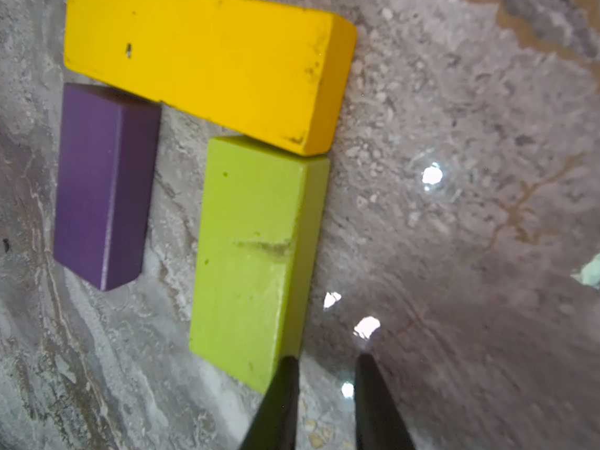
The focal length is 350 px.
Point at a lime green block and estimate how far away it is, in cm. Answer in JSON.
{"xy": [265, 187], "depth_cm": 8.6}
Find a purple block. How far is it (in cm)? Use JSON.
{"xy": [108, 120], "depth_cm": 10.8}
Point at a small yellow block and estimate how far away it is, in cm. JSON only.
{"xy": [240, 61], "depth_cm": 8.5}
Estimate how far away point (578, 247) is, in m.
0.074
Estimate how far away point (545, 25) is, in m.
0.072
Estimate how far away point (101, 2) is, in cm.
10.3
